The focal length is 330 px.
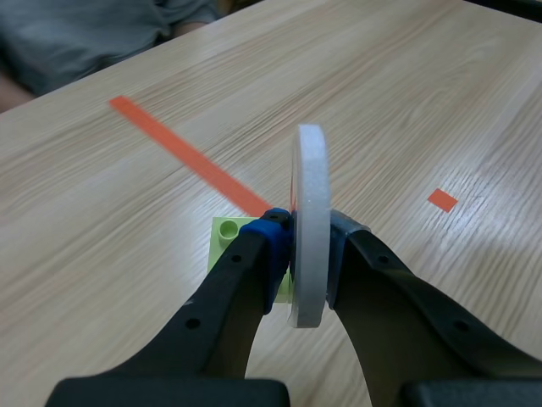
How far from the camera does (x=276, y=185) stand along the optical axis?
0.298 metres

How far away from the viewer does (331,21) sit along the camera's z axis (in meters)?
0.479

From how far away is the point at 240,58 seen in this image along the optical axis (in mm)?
421

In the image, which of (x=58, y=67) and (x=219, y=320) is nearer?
(x=219, y=320)

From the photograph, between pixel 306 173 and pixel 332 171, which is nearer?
pixel 306 173

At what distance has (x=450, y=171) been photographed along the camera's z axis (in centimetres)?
30.7

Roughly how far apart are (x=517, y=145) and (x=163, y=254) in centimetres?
34.8

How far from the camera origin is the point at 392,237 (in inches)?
10.43

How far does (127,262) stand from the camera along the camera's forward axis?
25.2 centimetres

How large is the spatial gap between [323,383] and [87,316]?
0.164 meters

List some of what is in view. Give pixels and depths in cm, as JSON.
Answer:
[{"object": "plaque", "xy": [309, 222], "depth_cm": 9.3}]

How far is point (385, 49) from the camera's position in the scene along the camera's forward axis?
1.412ft

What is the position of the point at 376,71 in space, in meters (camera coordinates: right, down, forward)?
(0.124, -0.167, 0.400)

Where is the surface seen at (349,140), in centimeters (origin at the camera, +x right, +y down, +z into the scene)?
(7.5, -7.0, 33.1)

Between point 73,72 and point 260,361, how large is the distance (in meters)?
0.470

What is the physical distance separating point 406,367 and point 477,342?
0.063 feet

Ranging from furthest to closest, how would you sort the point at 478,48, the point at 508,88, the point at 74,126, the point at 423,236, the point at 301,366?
the point at 478,48, the point at 508,88, the point at 74,126, the point at 423,236, the point at 301,366

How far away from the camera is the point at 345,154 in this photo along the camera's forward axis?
1.050ft
